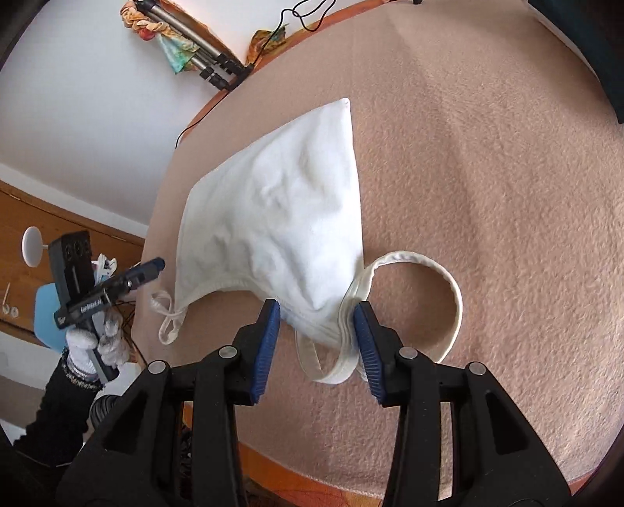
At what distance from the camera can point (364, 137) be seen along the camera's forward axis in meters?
0.171

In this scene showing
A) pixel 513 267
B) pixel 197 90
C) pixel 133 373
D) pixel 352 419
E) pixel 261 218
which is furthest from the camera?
pixel 197 90

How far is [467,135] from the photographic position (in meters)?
0.123

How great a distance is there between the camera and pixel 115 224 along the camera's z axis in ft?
3.778

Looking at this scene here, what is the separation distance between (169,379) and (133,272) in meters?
0.228

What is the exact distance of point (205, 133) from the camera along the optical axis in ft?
1.307

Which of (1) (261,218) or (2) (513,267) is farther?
(1) (261,218)

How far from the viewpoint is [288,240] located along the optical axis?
14.1cm

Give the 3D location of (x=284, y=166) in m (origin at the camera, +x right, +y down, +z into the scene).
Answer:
(-0.020, -0.058, 0.165)

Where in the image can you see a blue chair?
(46, 316)

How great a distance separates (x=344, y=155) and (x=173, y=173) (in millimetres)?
493

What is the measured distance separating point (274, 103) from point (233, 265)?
0.218 m

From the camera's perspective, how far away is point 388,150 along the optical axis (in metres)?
0.157

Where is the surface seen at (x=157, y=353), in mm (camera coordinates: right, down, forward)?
(-253, 174, 305)

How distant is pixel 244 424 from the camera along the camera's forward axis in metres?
0.172

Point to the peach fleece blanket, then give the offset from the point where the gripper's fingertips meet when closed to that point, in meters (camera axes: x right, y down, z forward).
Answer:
(487, 164), offset (0.107, -0.088, -0.016)

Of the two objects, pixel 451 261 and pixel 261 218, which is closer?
pixel 451 261

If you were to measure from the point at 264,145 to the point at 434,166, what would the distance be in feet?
0.447

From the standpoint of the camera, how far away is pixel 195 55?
311mm
